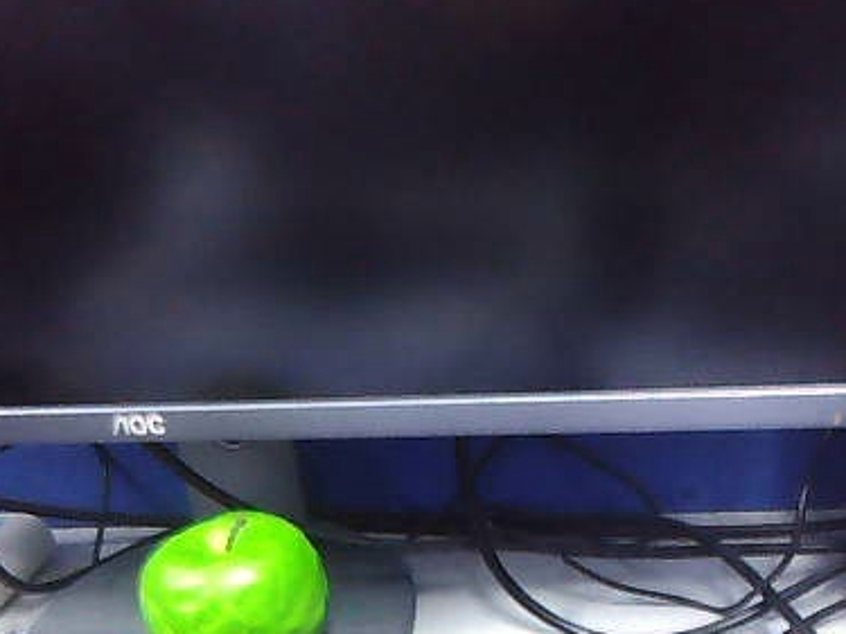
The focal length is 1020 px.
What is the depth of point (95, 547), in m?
0.611
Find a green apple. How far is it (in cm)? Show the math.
Pixel: (233, 590)
Edge pixels: (138, 592), (325, 592)
Apparent size = 325 - 138 = 187 px
Physical size ≈ 8.0 cm
Distance from the camera = focal length * physical size / apparent size = 1020 * 8.0 / 187 = 43.6 cm
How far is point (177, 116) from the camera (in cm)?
38.4
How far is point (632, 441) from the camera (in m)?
0.590
